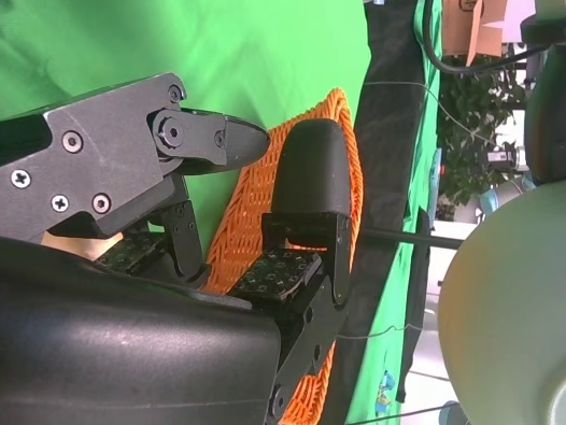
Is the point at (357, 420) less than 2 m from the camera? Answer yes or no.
Yes
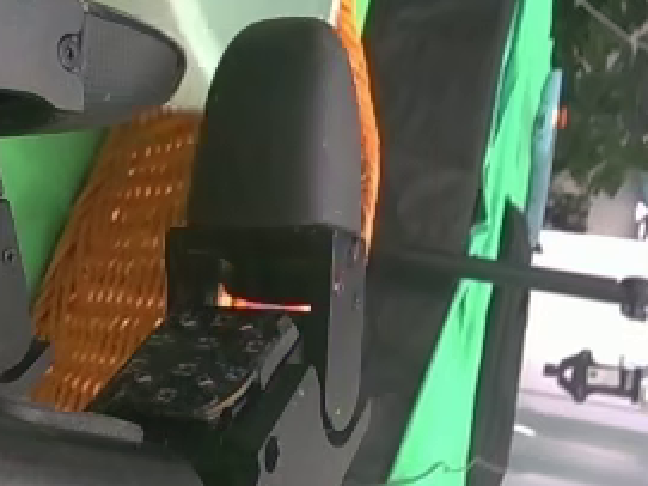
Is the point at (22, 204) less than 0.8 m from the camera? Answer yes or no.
Yes
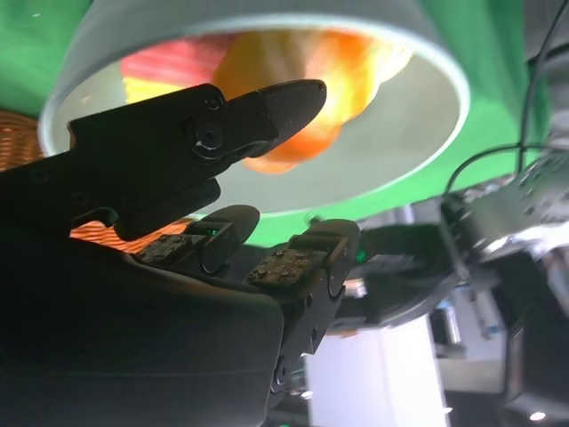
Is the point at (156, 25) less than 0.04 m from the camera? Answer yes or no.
No
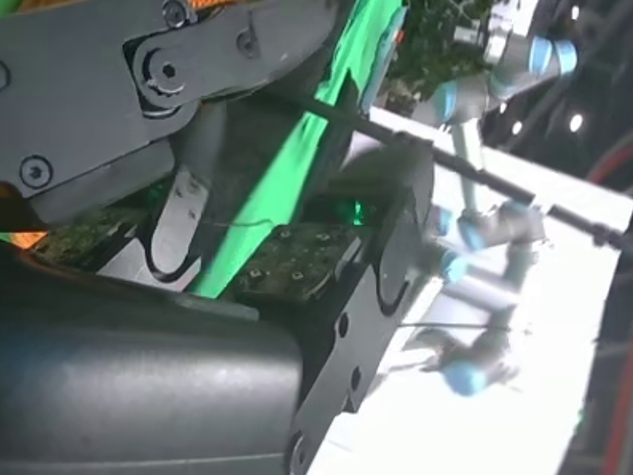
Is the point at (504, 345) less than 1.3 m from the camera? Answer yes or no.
No
